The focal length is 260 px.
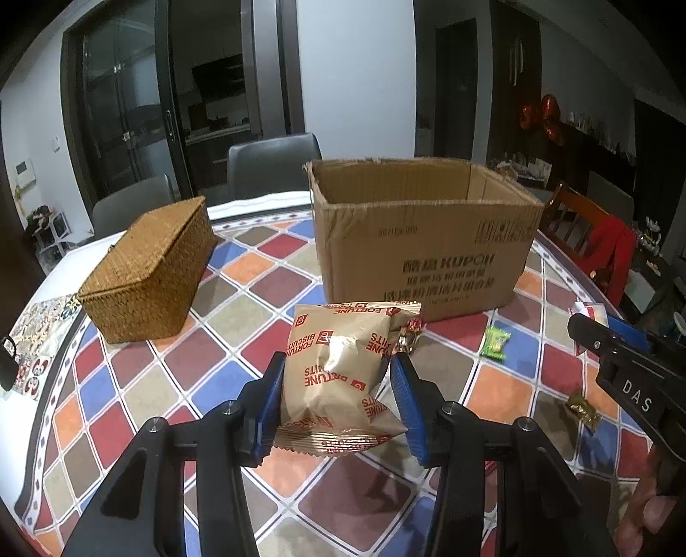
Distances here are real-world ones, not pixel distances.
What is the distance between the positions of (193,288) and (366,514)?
355mm

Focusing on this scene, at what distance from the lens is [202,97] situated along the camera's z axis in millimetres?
2466

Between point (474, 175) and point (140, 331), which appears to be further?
point (474, 175)

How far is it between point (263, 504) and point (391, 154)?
1511 mm

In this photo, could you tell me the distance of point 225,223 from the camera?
1.748 feet

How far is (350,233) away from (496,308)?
23.4cm

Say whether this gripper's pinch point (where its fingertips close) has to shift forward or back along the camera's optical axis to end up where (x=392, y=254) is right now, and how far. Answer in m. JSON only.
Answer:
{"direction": "forward", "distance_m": 0.085}

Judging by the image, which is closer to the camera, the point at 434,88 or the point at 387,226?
the point at 387,226

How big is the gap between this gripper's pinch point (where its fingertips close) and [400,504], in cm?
14.1

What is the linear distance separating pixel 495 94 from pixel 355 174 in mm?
2512

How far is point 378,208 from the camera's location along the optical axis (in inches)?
7.29

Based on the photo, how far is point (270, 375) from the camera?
0.093 metres

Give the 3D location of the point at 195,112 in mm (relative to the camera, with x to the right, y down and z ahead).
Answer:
(-1975, -2457, 2596)

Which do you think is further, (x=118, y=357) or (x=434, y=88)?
(x=434, y=88)

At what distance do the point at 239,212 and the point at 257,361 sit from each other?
431 millimetres

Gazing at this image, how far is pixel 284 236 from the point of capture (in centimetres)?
46.4

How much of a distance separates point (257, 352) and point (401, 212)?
204 millimetres

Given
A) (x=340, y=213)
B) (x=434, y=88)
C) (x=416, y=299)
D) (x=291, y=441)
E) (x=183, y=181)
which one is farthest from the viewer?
(x=434, y=88)

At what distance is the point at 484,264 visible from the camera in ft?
0.787

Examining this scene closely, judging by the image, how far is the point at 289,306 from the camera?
326 mm

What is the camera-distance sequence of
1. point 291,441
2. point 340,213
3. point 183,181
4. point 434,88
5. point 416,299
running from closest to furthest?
point 291,441 < point 340,213 < point 416,299 < point 183,181 < point 434,88

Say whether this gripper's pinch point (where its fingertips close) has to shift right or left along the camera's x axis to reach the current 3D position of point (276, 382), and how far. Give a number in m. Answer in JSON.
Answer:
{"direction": "left", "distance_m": 0.023}

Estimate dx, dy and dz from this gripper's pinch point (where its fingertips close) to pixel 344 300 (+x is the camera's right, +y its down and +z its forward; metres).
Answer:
(0.004, -0.026, 0.112)

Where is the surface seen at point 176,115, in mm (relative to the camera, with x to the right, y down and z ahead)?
(-920, -995, 1022)

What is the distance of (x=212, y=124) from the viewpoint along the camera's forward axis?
2.740 metres

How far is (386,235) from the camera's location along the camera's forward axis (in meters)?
0.202

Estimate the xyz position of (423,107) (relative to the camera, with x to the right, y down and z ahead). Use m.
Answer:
(1.128, -2.464, 2.779)
